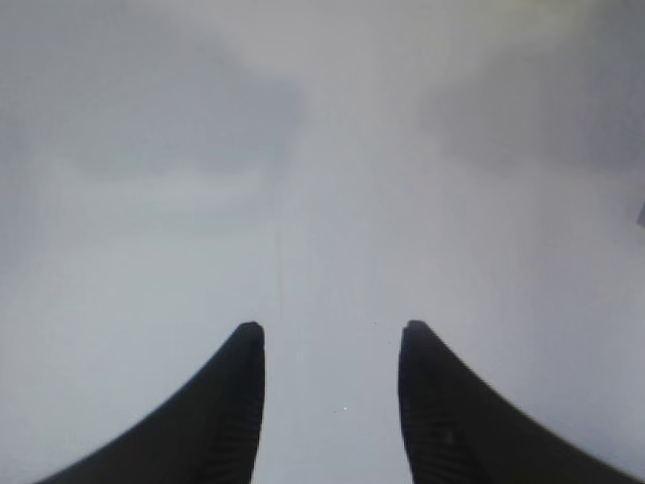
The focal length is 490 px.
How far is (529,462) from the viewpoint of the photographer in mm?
66

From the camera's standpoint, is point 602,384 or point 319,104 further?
point 602,384

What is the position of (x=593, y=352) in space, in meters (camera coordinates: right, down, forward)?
(0.149, 0.070, 0.275)

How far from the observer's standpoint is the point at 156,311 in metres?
0.261

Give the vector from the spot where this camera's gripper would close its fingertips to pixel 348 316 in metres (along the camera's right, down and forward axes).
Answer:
(0.012, 0.017, 0.145)

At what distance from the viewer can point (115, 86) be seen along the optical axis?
244mm

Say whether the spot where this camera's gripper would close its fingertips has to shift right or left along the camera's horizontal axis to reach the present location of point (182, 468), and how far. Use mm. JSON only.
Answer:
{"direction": "left", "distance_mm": 20}

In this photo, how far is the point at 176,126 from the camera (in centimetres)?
24.8

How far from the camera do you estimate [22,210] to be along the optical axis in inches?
9.85

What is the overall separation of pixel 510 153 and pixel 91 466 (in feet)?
0.791

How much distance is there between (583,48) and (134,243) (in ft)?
0.814

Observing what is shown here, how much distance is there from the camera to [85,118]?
246 mm

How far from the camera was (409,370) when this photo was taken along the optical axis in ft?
0.350

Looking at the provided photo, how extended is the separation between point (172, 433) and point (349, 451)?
22.7 centimetres

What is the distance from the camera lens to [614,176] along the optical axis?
0.860ft

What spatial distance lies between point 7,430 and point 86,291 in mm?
88

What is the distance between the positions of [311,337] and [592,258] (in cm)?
15.6

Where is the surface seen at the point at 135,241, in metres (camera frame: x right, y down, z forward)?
(-0.096, 0.008, 0.255)

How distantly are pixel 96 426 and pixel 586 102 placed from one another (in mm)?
308

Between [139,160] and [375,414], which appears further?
[375,414]

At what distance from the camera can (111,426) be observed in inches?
10.55

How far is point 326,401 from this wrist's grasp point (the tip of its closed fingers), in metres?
0.165

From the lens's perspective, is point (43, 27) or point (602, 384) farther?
point (602, 384)

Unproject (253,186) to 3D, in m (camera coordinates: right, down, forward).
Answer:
(-0.035, -0.020, 0.254)

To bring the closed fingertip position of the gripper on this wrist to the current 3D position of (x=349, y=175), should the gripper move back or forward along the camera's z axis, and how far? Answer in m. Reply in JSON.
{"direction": "forward", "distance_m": 0.135}
